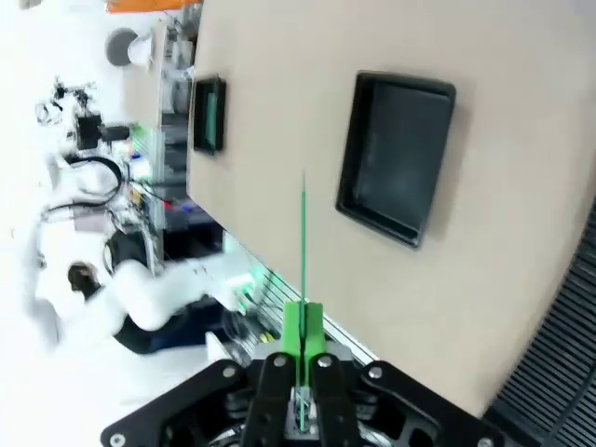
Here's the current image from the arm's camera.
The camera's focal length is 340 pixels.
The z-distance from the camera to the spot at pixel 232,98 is 0.69 m.
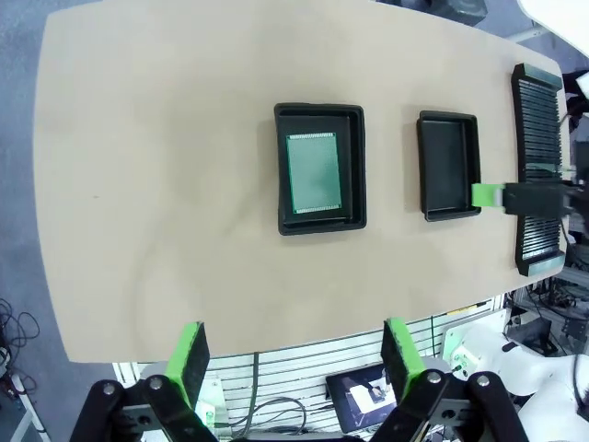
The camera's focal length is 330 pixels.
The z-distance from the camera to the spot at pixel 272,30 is 0.46 m.
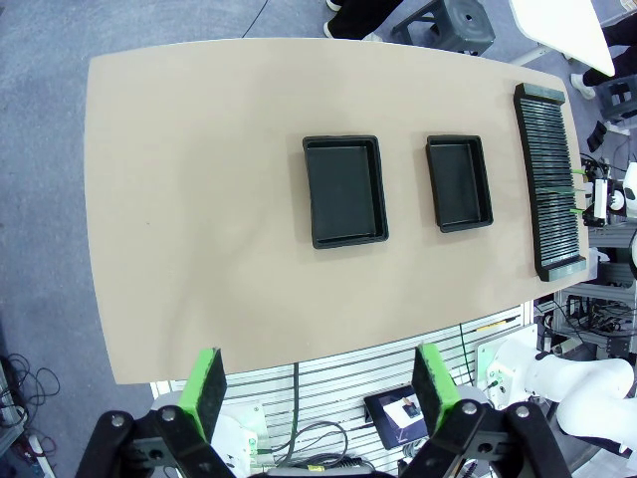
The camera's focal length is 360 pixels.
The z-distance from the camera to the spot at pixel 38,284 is 1.21 m.
